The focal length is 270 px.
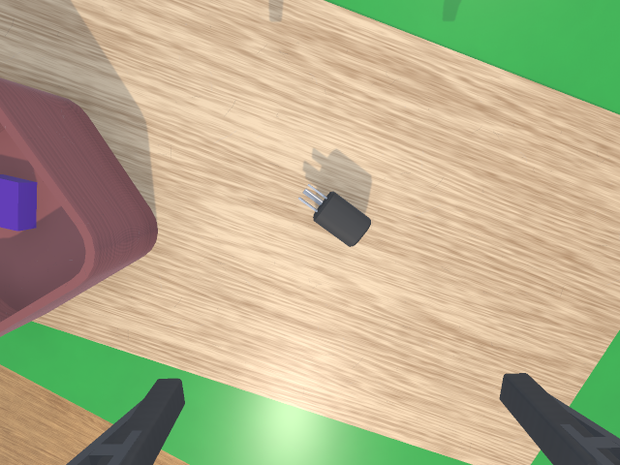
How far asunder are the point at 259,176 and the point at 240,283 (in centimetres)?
10.1

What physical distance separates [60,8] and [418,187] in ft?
1.057

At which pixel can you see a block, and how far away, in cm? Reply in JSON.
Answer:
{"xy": [17, 203], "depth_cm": 22.8}

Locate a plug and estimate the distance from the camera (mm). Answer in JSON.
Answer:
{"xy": [338, 217], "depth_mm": 205}

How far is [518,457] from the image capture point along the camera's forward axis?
285 millimetres

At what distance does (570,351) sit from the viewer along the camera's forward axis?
25.9cm

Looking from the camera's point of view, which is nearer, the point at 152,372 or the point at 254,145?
the point at 254,145

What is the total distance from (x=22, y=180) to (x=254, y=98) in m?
0.212

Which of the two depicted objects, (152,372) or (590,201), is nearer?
(590,201)

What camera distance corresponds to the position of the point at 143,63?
0.220 m

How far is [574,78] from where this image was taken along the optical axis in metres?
0.214

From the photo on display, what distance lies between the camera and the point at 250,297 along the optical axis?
10.17 inches

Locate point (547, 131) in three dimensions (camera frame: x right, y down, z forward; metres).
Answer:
(0.194, -0.082, 0.221)

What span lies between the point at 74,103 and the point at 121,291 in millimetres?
169

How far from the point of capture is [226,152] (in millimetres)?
232

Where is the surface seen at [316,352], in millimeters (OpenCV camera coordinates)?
(6, 118, 268)

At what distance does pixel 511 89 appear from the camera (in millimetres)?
215

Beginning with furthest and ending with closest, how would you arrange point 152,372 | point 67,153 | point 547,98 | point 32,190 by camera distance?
1. point 152,372
2. point 32,190
3. point 547,98
4. point 67,153

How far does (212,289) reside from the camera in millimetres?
258
